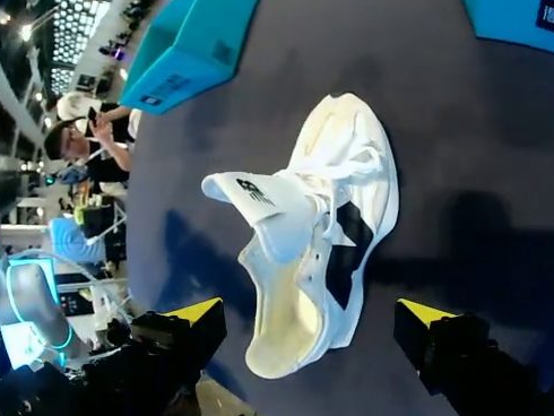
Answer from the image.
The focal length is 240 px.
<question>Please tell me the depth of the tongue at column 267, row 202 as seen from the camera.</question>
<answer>~5.2 in</answer>
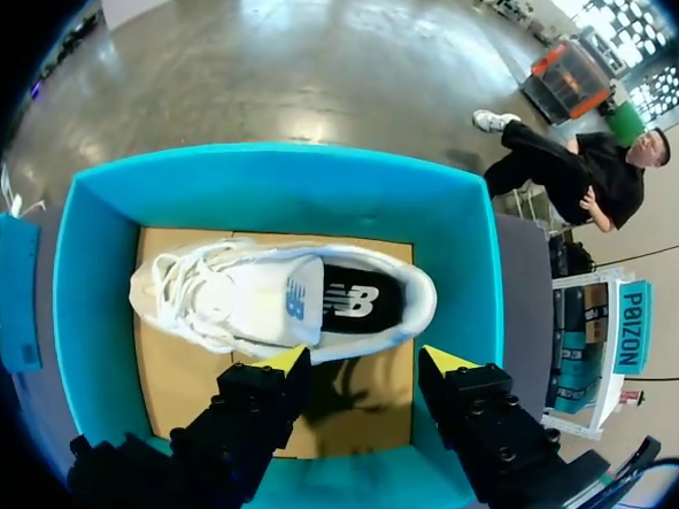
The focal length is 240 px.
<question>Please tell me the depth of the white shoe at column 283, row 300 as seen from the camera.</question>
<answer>~6.1 in</answer>
